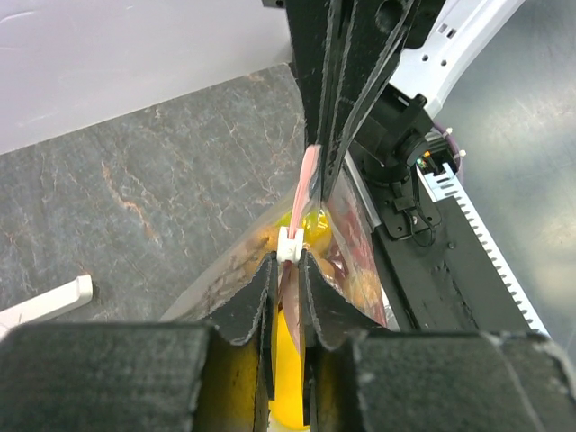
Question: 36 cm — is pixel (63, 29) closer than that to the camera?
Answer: No

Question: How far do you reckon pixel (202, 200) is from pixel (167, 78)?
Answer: Best guess: 24.6 cm.

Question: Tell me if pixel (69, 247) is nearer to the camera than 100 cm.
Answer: Yes

